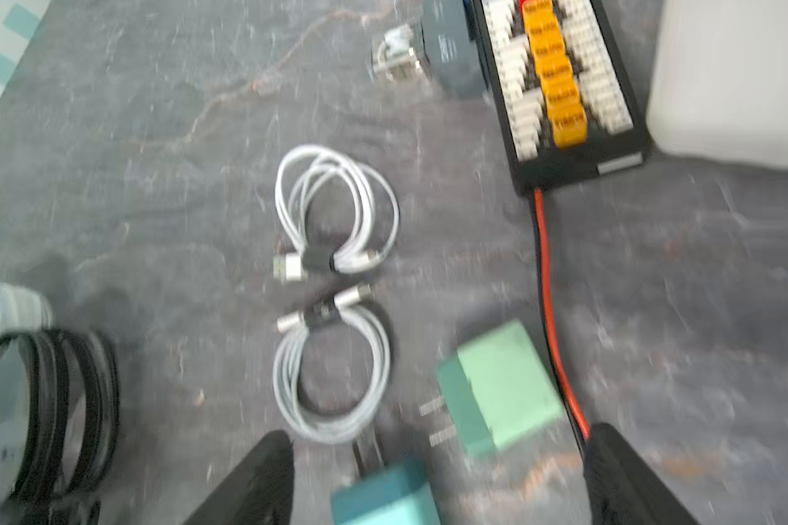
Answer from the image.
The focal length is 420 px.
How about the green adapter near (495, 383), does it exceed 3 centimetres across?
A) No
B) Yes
B)
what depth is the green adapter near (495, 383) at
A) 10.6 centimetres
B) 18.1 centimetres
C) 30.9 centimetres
B)
